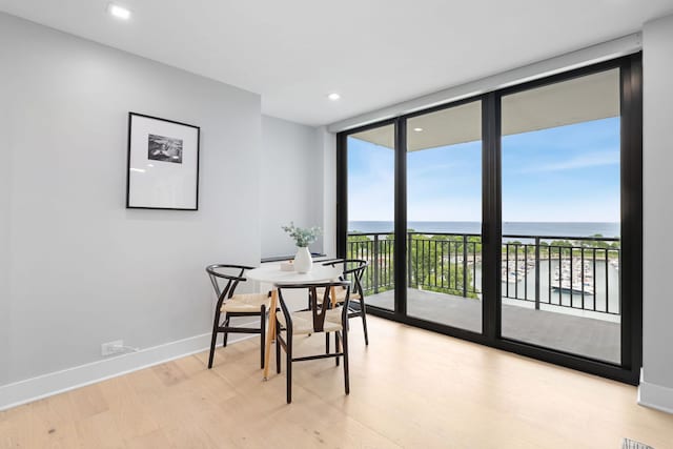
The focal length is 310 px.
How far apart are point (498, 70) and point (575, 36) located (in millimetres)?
601

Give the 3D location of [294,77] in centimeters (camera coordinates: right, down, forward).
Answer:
(-40, -141, 296)

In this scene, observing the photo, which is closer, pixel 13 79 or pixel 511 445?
pixel 511 445

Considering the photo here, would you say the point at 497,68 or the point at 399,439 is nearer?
the point at 399,439

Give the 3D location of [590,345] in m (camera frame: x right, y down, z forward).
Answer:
(2.52, 1.20, 3.06)

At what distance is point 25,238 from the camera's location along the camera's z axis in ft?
6.86

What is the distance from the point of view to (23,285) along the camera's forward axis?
6.82 feet

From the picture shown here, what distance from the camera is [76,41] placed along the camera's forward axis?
2281 mm

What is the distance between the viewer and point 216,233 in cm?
305

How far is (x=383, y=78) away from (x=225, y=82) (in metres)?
1.56

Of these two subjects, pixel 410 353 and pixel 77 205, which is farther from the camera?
pixel 410 353

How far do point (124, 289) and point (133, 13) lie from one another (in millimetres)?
2001

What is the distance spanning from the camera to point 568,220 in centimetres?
347

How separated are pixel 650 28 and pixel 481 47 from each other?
3.40ft

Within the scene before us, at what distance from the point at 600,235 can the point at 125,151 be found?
15.6 feet

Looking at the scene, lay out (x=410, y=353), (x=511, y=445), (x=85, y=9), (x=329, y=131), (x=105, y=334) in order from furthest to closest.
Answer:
(x=329, y=131)
(x=410, y=353)
(x=105, y=334)
(x=85, y=9)
(x=511, y=445)

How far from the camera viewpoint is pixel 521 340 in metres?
2.97

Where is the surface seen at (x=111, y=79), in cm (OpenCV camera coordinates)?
(-176, -114, 243)

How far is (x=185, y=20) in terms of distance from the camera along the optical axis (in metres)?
2.10

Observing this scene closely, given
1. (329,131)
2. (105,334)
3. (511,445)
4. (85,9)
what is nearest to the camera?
(511,445)

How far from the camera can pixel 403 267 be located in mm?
3734

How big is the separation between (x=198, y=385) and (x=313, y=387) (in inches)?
33.8

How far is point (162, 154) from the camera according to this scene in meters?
2.68
